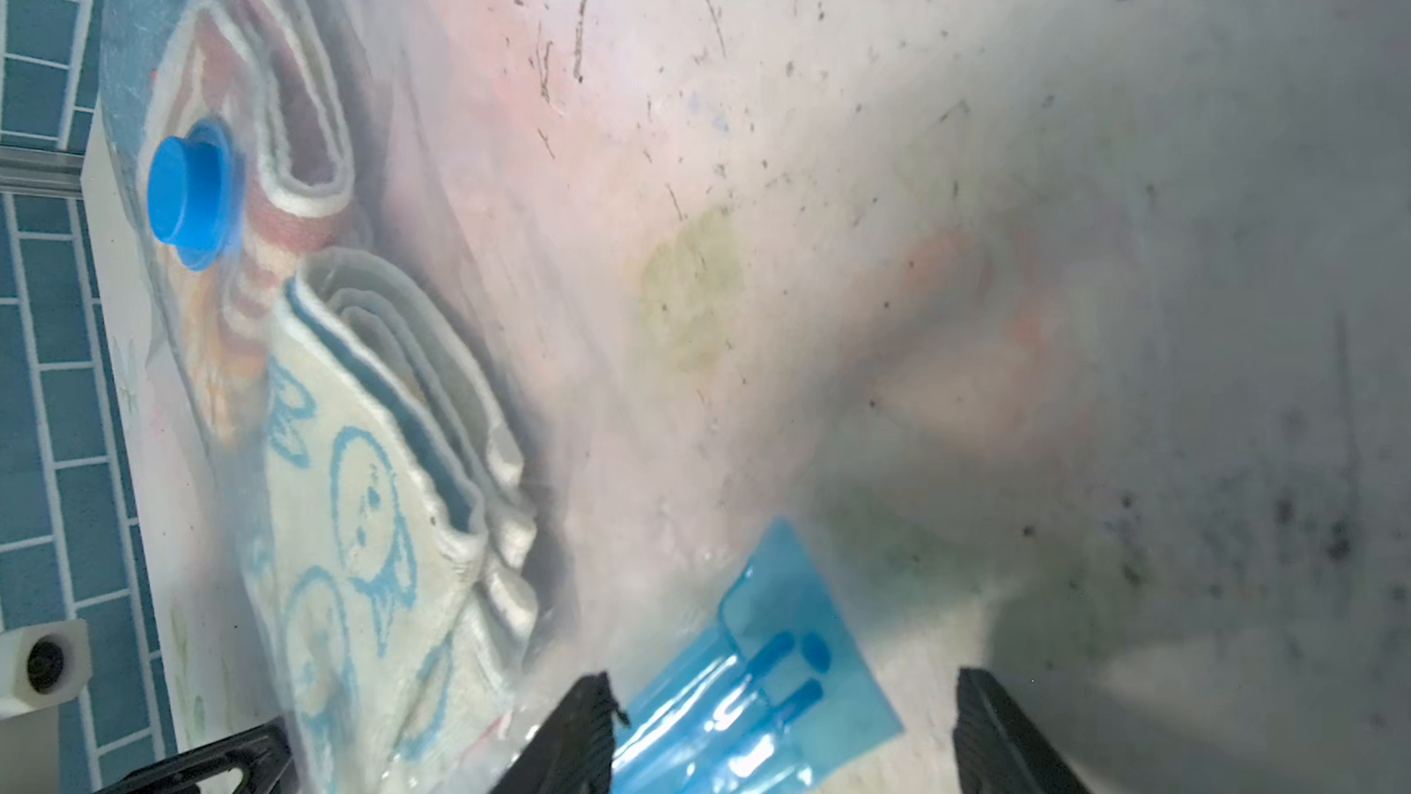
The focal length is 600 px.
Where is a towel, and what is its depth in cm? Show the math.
Pixel: (392, 594)
Edges: (308, 258), (455, 762)
Size in the image = sqrt((455 - 308)**2 + (762 - 258)**2) = 525 px
True size ~ 14.7 cm
Depth = focal length * true size / size in the image = 600 * 14.7 / 525 = 16.8 cm
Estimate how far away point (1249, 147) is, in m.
0.075
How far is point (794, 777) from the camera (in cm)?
12.5
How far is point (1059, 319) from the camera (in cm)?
8.9
